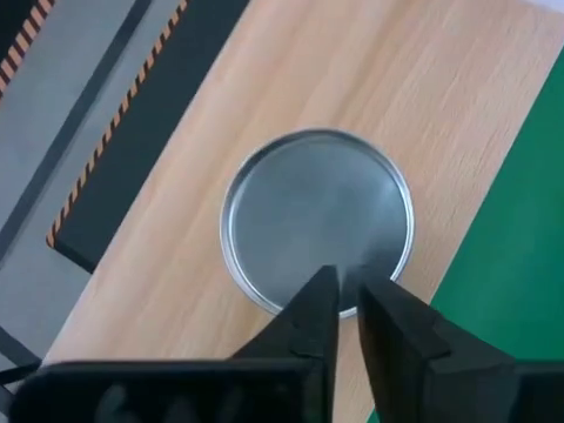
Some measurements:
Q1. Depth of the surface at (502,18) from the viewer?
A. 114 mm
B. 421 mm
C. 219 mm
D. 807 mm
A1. C

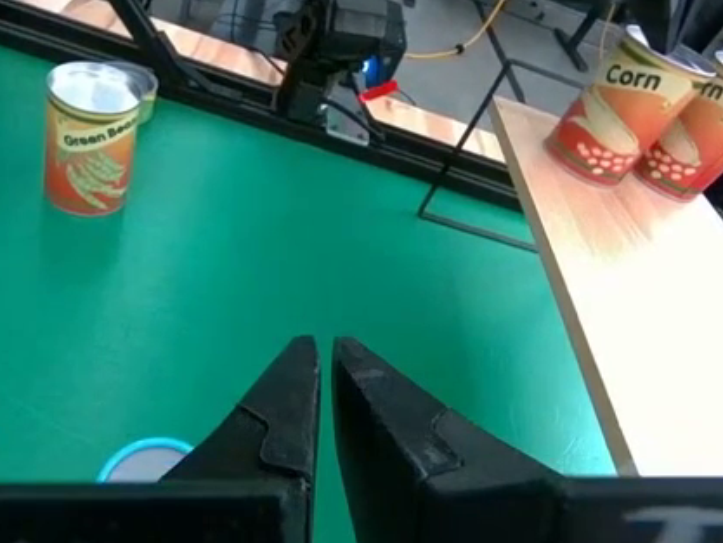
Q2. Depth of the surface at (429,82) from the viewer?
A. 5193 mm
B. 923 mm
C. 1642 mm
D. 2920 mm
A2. D

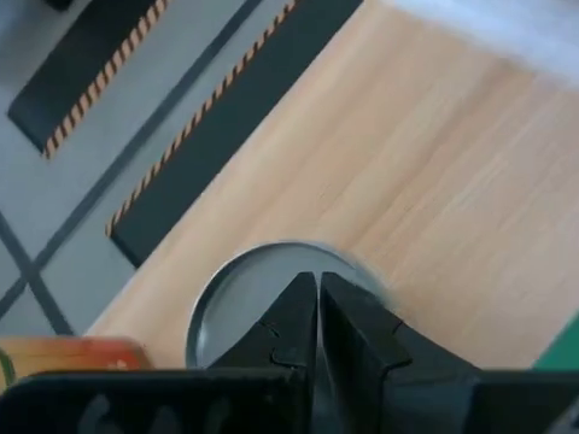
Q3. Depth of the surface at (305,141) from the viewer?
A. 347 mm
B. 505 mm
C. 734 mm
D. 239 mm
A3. D

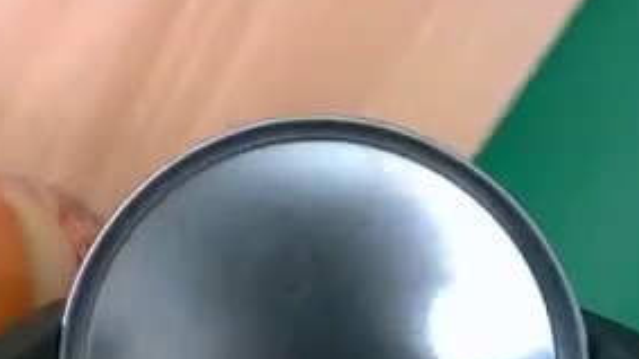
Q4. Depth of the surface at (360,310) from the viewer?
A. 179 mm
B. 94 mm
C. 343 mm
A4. B

